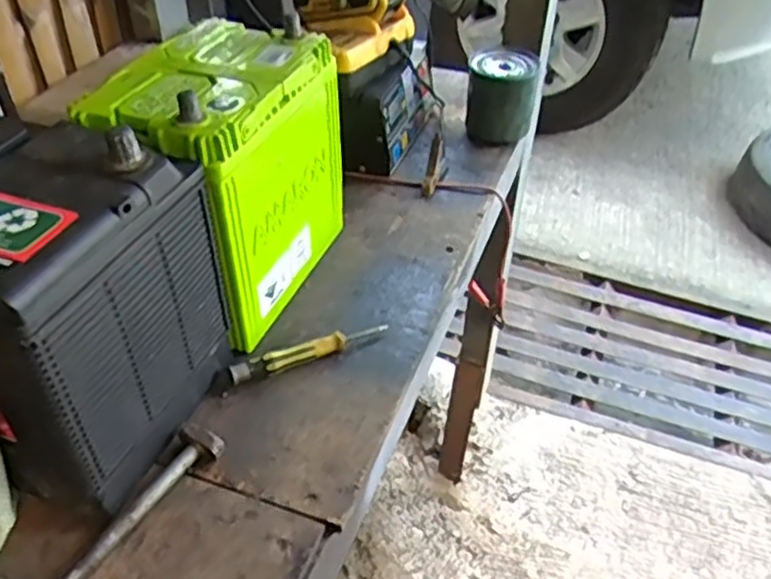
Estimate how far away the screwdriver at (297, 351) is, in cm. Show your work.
Edge pixels: (230, 376), (388, 327)
Physical size across the view: about 13.6 cm
Size in the image = sqrt((388 - 230)^2 + (376 - 327)^2) = 165 px
Focal length: about 710 px
Distance = focal length * physical size / size in the image = 710 * 13.6 / 165 = 58.5 cm
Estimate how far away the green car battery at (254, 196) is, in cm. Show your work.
Edge pixels: (82, 96), (259, 343)
Physical size across the view: about 25.8 cm
Size in the image = sqrt((259 - 82)^2 + (343 - 96)^2) = 304 px
Distance = focal length * physical size / size in the image = 710 * 25.8 / 304 = 60.3 cm
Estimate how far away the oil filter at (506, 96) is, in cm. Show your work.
Edge pixels: (501, 46), (501, 146)
Physical size across the view: about 11.9 cm
Size in the image = 146 - 46 = 100 px
Distance = focal length * physical size / size in the image = 710 * 11.9 / 100 = 84.5 cm
